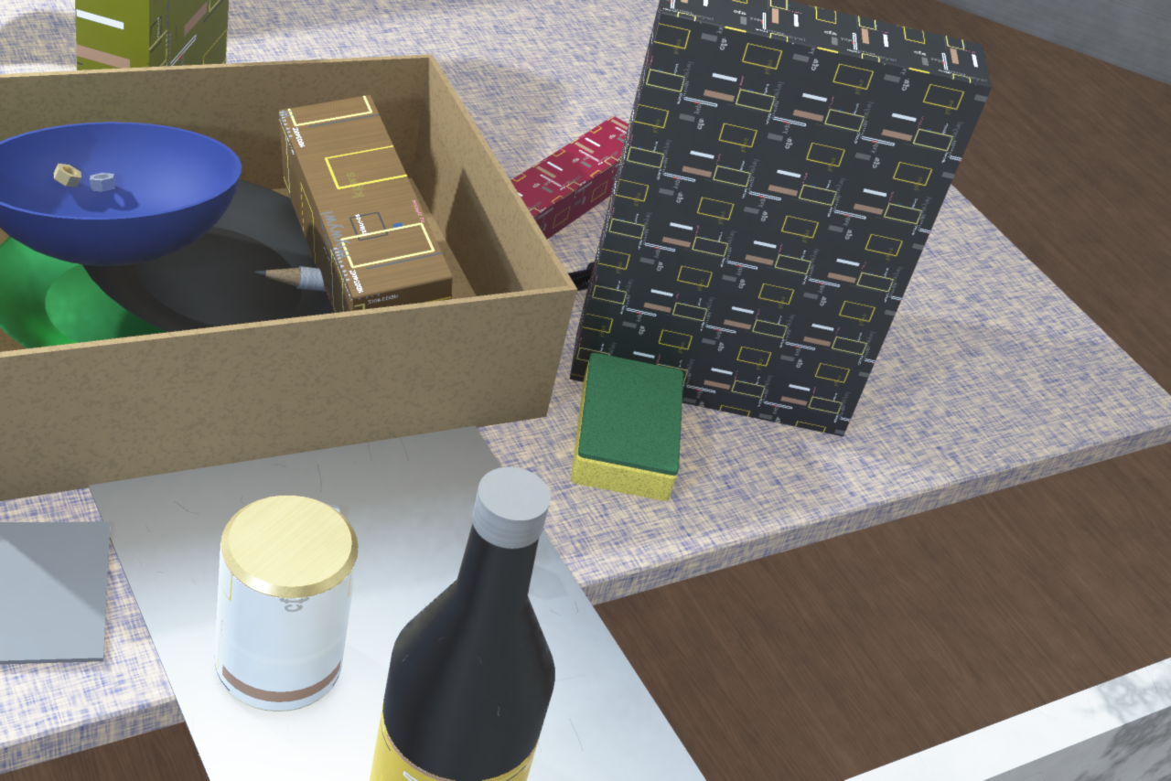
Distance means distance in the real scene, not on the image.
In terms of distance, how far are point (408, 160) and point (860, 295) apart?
0.42 metres

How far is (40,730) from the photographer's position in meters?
0.85

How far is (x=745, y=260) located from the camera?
3.486 feet

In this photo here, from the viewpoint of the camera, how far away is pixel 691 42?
0.96 metres

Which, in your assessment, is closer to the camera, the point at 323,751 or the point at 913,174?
the point at 323,751

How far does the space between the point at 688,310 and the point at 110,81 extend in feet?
1.50

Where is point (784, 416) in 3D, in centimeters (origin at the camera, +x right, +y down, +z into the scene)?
(15.0, 2.0, 115.3)

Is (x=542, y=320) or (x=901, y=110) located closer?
(x=901, y=110)

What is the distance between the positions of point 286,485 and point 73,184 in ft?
0.87

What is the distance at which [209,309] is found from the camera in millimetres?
1073

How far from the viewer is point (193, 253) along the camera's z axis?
111.5 centimetres

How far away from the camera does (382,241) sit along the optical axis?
104.6cm

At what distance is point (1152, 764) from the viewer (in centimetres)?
69.6

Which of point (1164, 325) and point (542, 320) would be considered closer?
point (542, 320)

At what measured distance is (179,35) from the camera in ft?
3.94

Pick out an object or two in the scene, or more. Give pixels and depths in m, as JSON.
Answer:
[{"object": "box", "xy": [359, 208], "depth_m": 1.064}, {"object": "can", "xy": [284, 602], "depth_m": 0.813}]

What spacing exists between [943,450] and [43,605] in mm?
658

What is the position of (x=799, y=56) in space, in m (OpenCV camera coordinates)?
(0.134, -0.209, 0.957)
